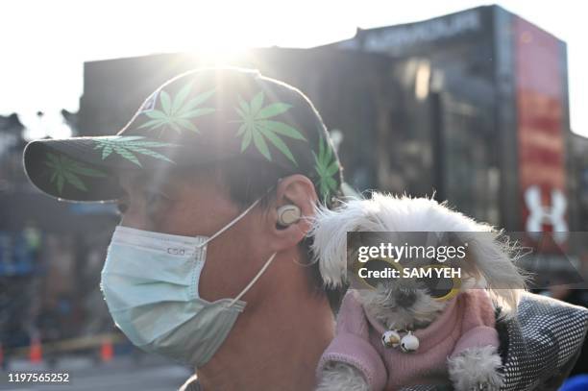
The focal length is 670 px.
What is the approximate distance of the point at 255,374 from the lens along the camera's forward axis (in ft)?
5.19

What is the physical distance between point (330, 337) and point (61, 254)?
10061 millimetres

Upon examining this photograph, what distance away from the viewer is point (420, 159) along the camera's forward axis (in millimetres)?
9438

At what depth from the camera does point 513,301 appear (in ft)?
4.13

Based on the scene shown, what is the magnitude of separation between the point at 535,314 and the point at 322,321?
49 cm

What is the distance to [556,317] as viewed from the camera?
4.52ft

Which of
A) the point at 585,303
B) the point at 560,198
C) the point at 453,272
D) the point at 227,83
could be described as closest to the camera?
the point at 453,272

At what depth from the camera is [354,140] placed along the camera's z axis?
7.96 metres

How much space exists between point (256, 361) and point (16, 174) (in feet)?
23.9

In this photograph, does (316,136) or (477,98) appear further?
(477,98)

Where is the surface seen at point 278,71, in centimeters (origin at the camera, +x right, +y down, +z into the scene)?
(-6, -50, 270)

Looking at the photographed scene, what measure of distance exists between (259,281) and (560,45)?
1.70 metres

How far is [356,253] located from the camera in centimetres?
126

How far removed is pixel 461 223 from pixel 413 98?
8.64 m

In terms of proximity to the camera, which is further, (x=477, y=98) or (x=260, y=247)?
(x=477, y=98)

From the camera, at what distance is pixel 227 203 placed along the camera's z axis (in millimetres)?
1568

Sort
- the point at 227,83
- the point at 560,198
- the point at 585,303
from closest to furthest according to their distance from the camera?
the point at 227,83 → the point at 585,303 → the point at 560,198

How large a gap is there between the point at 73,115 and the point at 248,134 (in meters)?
1.32

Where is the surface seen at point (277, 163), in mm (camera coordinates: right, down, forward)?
(-39, -73, 1549)

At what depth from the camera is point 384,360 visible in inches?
50.5

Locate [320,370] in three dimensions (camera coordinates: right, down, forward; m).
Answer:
(0.05, 0.35, 1.34)

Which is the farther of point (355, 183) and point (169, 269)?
point (355, 183)

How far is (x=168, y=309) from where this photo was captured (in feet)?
5.20
